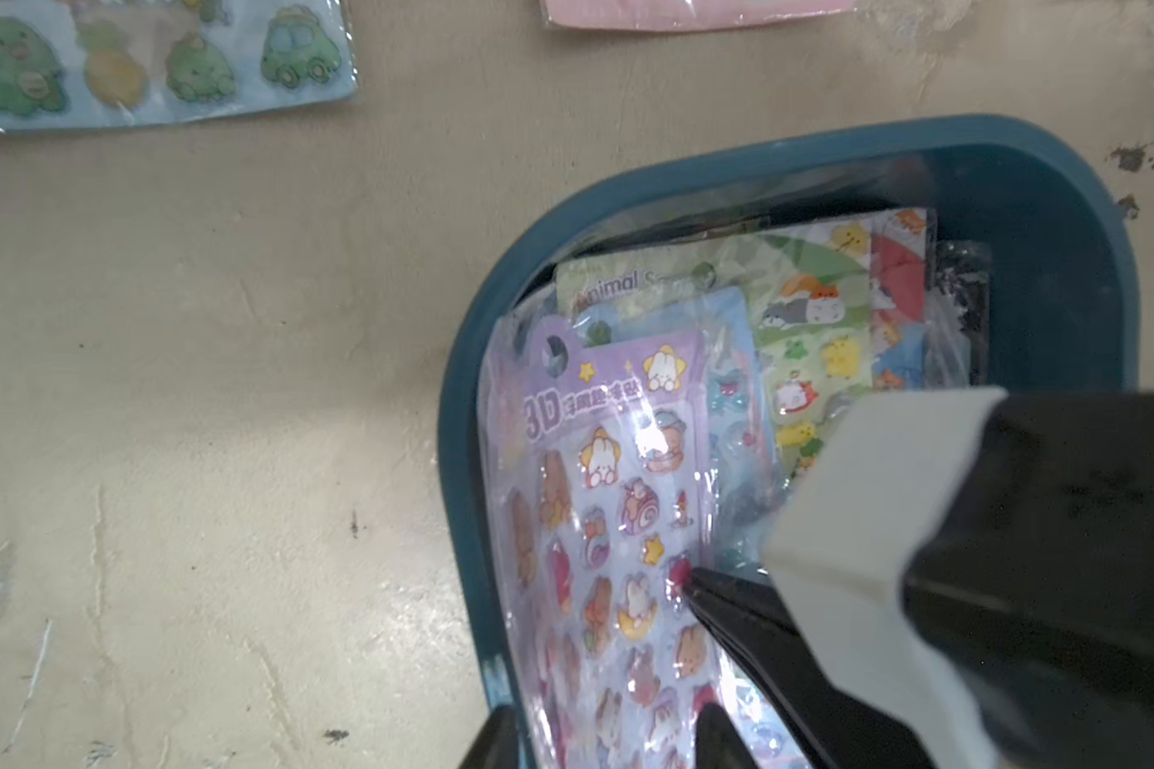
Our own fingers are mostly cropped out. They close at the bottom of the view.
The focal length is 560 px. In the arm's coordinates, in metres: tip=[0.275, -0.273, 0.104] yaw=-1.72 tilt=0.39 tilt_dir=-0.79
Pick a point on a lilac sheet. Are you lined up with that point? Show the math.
Lilac sheet: pixel (617, 532)
Spot straight below the gripper: (567, 590)
Offset right in the image ~ 0.016 m
Offset up in the image ~ 0.009 m
Image right, in the arm's axes = (cos(yaw), sin(yaw)) = (cos(-1.72), sin(-1.72)) = (-0.149, -0.989)
Image up, in the arm's axes = (-sin(yaw), cos(yaw)) = (0.989, -0.149)
Move = offset right * image right + offset up * image up = 0.016 * (-0.149, -0.989) + 0.009 * (0.989, -0.149) = (0.007, -0.017) m
Goal = tip + move = (0.275, -0.273) + (0.007, -0.017) = (0.282, -0.290) m
Length of the move = sqrt(0.007**2 + (-0.017)**2) = 0.018 m
Lined up (within 0.02 m)? 0.018 < 0.02, so yes
